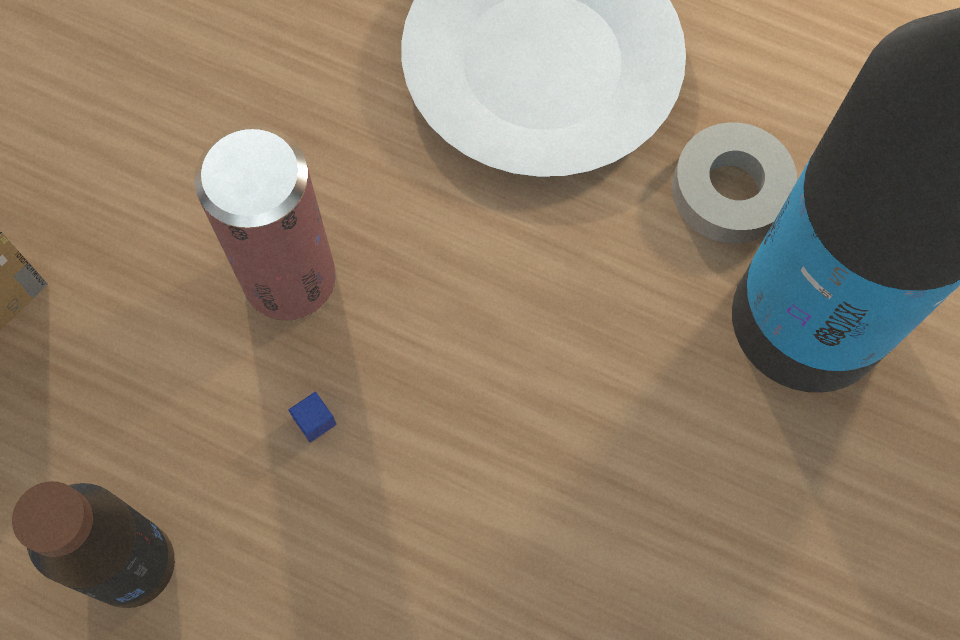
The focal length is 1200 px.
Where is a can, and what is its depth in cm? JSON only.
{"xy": [267, 220], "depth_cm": 55.2}
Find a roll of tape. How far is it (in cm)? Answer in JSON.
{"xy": [741, 154], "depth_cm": 69.6}
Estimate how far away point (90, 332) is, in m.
0.671
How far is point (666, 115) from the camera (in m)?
0.703
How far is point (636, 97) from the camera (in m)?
0.713
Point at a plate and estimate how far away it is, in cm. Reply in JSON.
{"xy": [544, 78], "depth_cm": 72.5}
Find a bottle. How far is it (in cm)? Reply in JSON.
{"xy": [93, 543], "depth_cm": 52.1}
